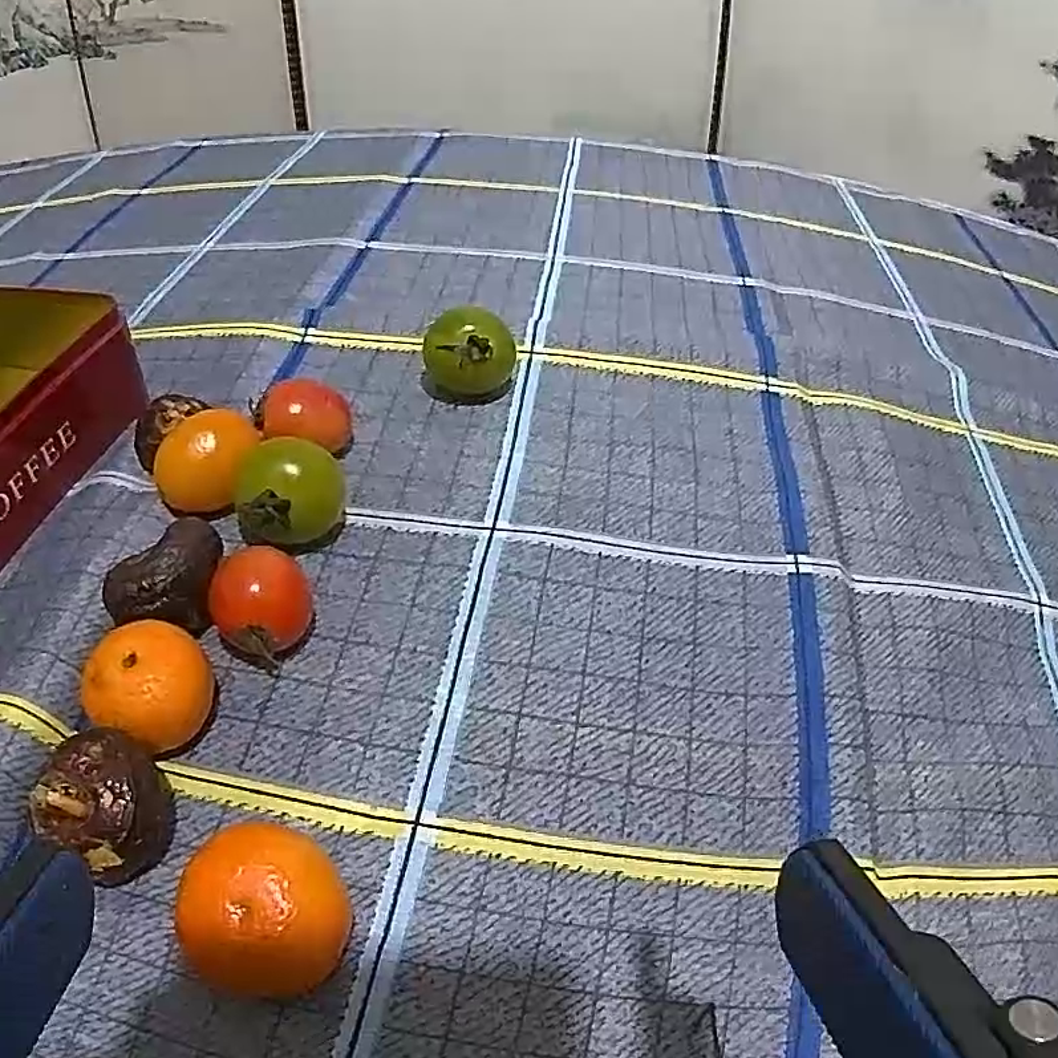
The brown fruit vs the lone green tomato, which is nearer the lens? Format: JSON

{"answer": "brown fruit"}

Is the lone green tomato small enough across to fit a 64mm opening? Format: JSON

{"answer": true}

